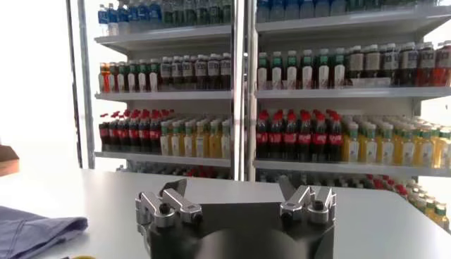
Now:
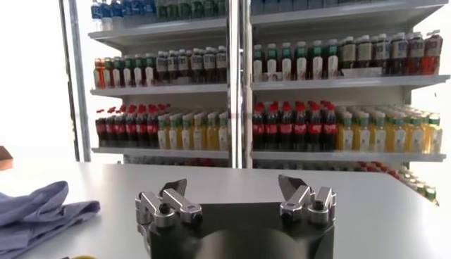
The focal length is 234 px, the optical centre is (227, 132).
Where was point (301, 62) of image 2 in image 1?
[306, 70]
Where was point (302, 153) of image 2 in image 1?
[306, 164]
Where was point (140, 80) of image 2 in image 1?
[144, 85]
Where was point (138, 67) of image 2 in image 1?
[142, 72]
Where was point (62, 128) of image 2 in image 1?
[67, 130]
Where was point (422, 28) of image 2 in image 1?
[433, 38]
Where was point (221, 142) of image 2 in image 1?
[224, 150]
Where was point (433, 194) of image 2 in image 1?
[443, 211]
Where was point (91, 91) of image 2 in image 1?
[96, 95]
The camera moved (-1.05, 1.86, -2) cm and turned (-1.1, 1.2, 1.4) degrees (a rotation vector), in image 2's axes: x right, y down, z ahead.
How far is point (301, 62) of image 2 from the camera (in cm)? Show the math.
Same point in image 1: (306, 70)
Lens distortion: small
Without the rotation = (306, 70) rotated by (1.1, -1.2, -1.4) degrees = (299, 64)
Disparity in x = 299 − 301 = -2 px, too small to triangulate
Depth by eye ≈ 116.1 cm
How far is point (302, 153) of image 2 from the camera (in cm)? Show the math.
Same point in image 1: (306, 164)
Lens distortion: small
Without the rotation = (306, 164) rotated by (1.1, -1.2, -1.4) degrees = (301, 157)
Disparity in y = 157 − 153 = 4 px, too small to triangulate
Depth by eye ≈ 116.4 cm
